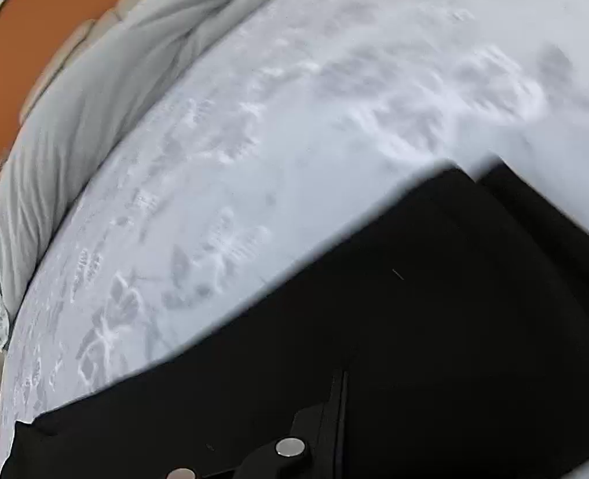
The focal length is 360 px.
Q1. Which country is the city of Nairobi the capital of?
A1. Nairobi is the capital of Kenya.

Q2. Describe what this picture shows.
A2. A black piece of cloth lies on a pale, floral-patterned surface, with grey bedding and an orange area behind it and part of a gripper at the bottom edge.

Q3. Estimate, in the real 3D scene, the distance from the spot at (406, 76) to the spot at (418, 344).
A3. 18.5 cm

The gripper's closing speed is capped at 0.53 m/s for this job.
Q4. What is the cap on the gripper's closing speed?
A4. 0.53 m/s

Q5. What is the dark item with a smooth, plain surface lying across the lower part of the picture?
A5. It is a piece of black fabric, possibly a folded garment.

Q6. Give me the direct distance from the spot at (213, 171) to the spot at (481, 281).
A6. 25.8 cm

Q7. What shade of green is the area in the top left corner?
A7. The area in the top left corner is not green; it is orange.

